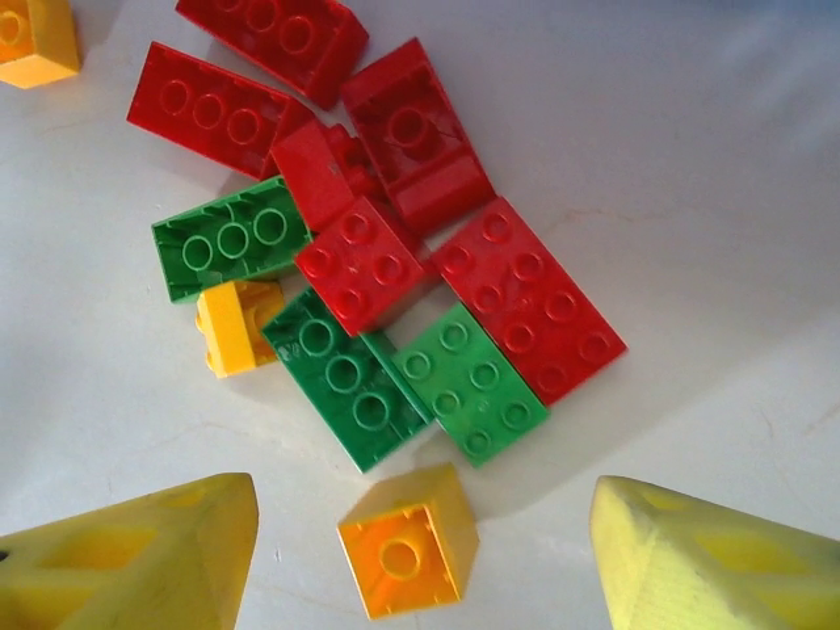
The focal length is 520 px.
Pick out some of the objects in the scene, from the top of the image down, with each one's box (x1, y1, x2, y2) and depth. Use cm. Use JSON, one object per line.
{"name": "red toy brick", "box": [176, 0, 369, 109], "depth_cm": 17.7}
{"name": "red toy brick", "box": [341, 38, 495, 236], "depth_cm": 16.7}
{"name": "red toy brick", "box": [127, 42, 314, 180], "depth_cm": 18.6}
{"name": "red toy brick", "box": [272, 119, 386, 232], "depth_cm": 16.7}
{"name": "green toy brick", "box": [152, 177, 312, 303], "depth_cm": 18.5}
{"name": "red toy brick", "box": [432, 198, 626, 404], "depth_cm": 16.4}
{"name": "red toy brick", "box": [295, 198, 437, 336], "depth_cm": 15.7}
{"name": "yellow toy brick", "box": [197, 281, 285, 378], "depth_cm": 17.8}
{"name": "green toy brick", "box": [262, 287, 429, 472], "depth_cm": 18.2}
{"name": "green toy brick", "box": [394, 304, 549, 467], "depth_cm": 17.1}
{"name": "green toy brick", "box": [360, 331, 434, 424], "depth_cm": 17.8}
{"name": "yellow toy brick", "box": [339, 465, 479, 620], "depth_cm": 15.5}

